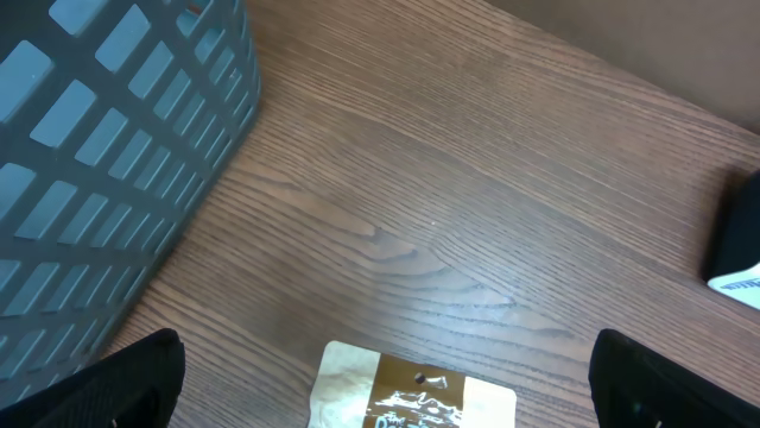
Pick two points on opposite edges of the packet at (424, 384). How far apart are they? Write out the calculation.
Real size ≈ 14.1 cm
Edge pixels: (315, 384), (494, 384)
Size in the image = 494 - 315 = 179 px
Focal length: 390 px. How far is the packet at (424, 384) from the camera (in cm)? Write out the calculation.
Depth = focal length * real size / size in the image = 390 * 14.1 / 179 = 30.7 cm
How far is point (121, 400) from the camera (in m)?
0.074
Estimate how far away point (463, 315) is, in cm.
31.8
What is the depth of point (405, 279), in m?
0.321
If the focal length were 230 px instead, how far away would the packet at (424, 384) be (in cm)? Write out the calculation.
Depth = focal length * real size / size in the image = 230 * 14.1 / 179 = 18.1 cm
